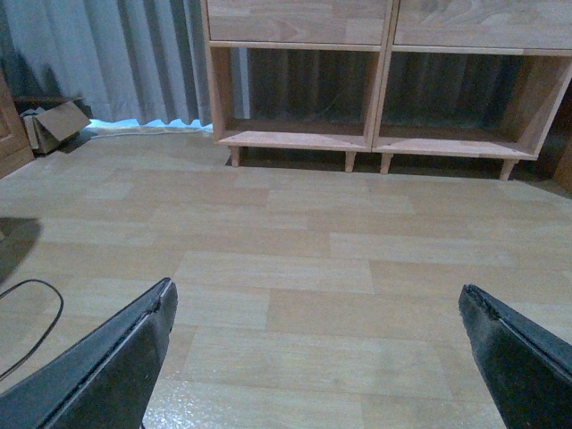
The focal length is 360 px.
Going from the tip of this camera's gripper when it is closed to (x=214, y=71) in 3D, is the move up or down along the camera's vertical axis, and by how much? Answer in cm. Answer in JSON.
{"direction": "up", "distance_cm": 53.4}

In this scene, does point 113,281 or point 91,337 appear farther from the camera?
point 113,281

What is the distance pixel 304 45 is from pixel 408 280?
0.785 metres

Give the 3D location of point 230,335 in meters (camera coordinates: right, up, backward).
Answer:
(-0.113, -0.239, -0.728)

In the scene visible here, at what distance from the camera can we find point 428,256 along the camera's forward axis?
95.0 centimetres

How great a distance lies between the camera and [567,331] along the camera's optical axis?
0.740 m

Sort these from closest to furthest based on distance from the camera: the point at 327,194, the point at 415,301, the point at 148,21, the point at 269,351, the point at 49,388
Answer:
the point at 49,388 < the point at 269,351 < the point at 415,301 < the point at 327,194 < the point at 148,21

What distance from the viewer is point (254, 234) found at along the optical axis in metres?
1.027

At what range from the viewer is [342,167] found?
1.453 metres

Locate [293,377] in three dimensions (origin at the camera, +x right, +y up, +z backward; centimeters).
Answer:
(1.5, -29.1, -65.2)

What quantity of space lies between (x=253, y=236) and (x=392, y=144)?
72.1 cm

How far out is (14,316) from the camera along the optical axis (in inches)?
29.84

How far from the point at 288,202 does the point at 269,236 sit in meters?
0.206

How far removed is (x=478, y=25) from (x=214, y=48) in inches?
33.13

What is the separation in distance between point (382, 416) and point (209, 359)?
32.5 centimetres

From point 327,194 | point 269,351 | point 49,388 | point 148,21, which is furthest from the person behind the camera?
point 148,21

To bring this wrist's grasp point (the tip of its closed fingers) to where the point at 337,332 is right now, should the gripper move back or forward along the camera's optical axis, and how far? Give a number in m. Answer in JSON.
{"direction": "forward", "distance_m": 0.639}

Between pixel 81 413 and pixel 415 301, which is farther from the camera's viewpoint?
pixel 415 301

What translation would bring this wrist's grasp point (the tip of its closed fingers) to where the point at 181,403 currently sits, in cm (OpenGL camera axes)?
(-18.6, -29.5, -50.4)

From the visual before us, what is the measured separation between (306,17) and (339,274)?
78.3 cm

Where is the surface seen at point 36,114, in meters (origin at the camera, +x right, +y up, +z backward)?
(-1.065, 0.445, -1.508)

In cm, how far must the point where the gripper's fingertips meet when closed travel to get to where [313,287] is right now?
76.2

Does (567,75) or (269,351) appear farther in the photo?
(567,75)

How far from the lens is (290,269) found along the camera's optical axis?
0.905m

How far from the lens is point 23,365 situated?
2.132ft

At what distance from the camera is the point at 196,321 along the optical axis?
2.488 ft

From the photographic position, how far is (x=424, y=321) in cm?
77.1
